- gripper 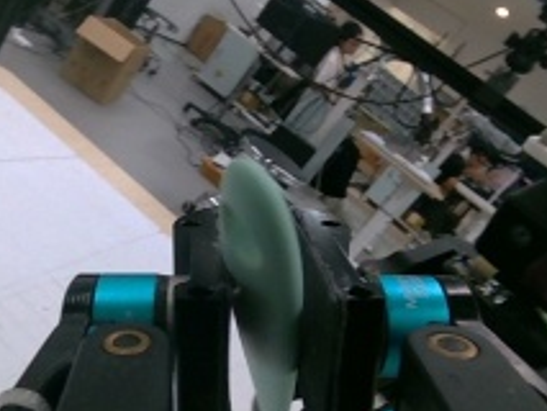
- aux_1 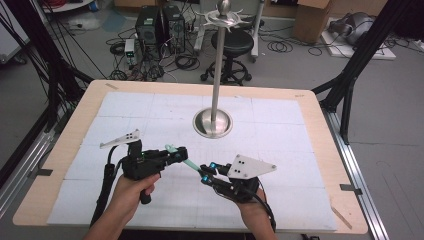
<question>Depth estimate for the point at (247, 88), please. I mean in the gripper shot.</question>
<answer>About 401.0 cm from the camera.</answer>
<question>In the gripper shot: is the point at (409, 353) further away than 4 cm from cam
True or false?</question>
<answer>True.</answer>
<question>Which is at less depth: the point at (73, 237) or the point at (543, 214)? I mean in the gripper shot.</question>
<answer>That's the point at (543, 214).</answer>
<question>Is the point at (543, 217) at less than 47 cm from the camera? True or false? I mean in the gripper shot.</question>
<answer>True.</answer>
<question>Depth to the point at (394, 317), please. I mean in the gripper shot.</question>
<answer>I'd say 8.3 cm.</answer>
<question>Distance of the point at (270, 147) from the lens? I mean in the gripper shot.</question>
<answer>That's 237.7 cm.</answer>
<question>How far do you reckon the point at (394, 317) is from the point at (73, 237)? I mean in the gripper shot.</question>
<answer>Just about 40.5 cm.</answer>
